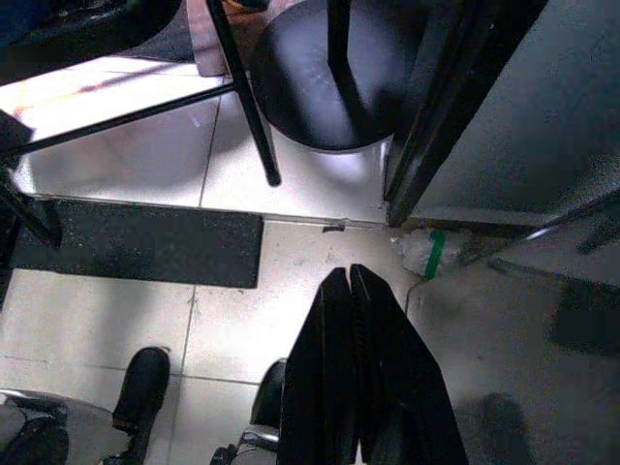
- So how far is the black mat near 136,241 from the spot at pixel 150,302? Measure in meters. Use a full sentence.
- The 3D distance between the black mat near 136,241 and the spot at pixel 150,302 comes to 0.11 meters.
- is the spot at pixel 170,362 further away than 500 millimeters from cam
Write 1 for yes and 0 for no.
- 1
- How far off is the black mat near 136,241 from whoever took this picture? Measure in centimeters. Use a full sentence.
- The distance between the lens and the black mat near 136,241 is 69 centimeters.
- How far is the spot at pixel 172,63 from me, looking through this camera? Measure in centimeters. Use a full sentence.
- The distance between the lens and the spot at pixel 172,63 is 77 centimeters.
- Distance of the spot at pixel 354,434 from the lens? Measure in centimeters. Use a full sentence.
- The range from the camera to the spot at pixel 354,434 is 6 centimeters.
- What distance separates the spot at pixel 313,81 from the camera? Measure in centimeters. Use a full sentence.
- The spot at pixel 313,81 is at a depth of 72 centimeters.
